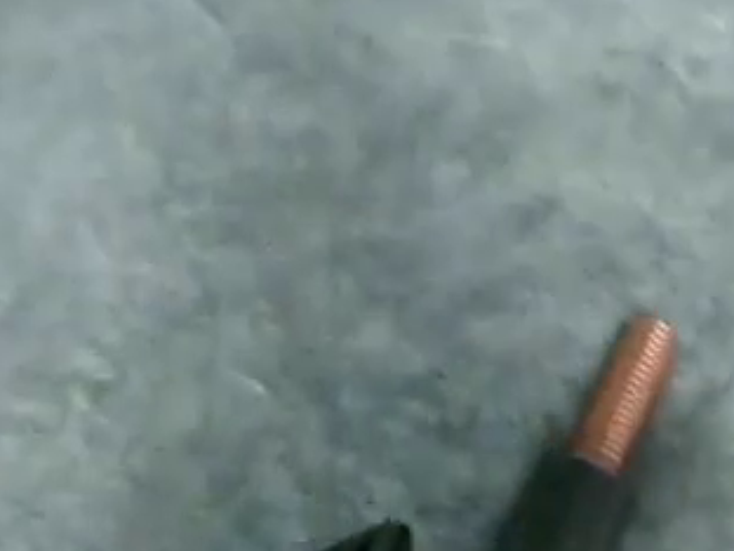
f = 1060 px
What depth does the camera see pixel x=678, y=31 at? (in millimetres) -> 215 mm
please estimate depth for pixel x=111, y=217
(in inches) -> 8.4 in
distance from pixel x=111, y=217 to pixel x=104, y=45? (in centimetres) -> 4.2 cm
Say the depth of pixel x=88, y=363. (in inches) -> 7.9 in
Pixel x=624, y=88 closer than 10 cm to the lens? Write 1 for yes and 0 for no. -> 0
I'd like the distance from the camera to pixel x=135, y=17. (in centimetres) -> 23.6 cm
